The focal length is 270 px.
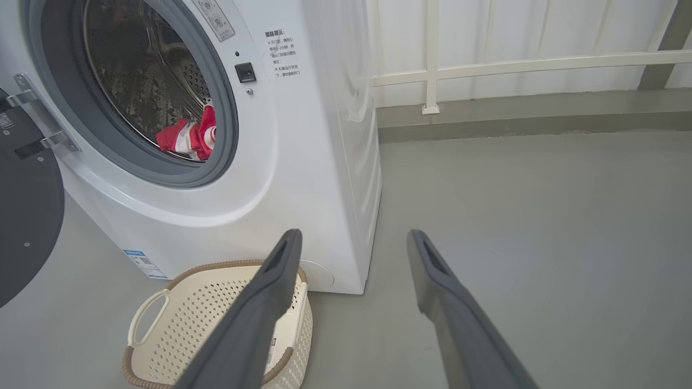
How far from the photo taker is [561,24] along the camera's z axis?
85.5cm

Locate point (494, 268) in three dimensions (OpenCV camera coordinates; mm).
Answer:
(312, 155, 544)

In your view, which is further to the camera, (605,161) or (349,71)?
(605,161)

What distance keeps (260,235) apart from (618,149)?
3.514 feet

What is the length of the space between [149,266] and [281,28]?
0.640 m

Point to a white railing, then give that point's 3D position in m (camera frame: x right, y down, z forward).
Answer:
[486,67], at (0.521, -0.462, 0.955)

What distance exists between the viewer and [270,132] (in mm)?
356

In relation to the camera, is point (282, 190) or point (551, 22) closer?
point (282, 190)

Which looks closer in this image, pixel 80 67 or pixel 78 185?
pixel 80 67

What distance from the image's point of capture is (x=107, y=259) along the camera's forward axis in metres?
0.796

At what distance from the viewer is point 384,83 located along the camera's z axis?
1030 mm

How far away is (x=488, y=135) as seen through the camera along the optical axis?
966mm

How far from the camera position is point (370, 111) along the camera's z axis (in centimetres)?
59.8

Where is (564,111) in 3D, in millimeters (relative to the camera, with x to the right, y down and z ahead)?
(773, -290, 901)

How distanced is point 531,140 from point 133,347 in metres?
1.186

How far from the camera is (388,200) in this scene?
0.780 m

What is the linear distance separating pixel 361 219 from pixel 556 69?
39.00 inches

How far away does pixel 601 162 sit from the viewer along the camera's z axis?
748mm
